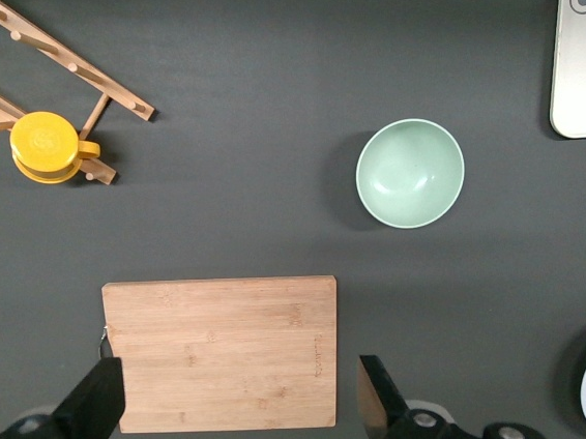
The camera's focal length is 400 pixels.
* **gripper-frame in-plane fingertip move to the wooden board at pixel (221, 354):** left: 5.8cm / down: 15.6cm
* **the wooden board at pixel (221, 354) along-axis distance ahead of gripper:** 41.0cm
